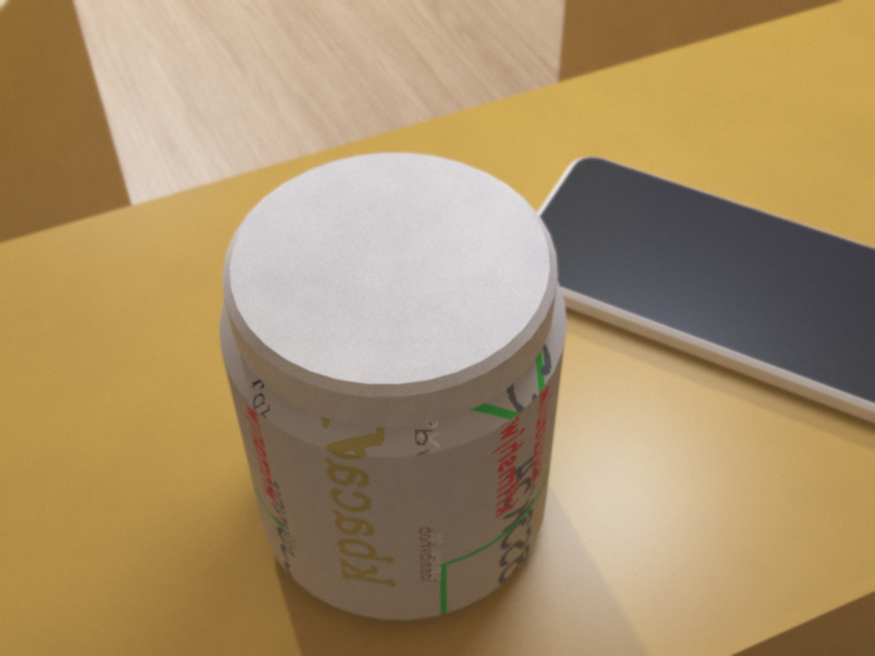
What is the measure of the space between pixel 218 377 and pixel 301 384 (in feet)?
0.455

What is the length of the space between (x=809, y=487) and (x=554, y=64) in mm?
758

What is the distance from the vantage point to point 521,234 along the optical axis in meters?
0.279

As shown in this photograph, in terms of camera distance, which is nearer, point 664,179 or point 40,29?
point 664,179

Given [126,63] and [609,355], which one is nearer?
[609,355]

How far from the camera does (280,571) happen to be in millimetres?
340

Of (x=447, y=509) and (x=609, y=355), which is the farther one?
(x=609, y=355)

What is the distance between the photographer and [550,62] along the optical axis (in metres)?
1.059

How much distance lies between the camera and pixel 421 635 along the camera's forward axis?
1.070 feet

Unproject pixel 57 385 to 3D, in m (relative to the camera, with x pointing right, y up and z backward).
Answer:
(-0.126, -0.019, -0.385)

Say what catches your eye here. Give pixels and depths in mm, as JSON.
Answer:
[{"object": "jar", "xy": [395, 379], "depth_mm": 251}]

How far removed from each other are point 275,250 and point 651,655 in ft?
0.503

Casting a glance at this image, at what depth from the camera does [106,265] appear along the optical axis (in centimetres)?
42.0

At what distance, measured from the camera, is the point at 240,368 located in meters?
0.276

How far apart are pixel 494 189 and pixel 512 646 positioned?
128mm

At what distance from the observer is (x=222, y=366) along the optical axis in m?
0.390

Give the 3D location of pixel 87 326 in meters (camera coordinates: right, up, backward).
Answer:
(-0.121, 0.000, -0.401)

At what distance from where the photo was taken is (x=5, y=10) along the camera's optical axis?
1.735ft
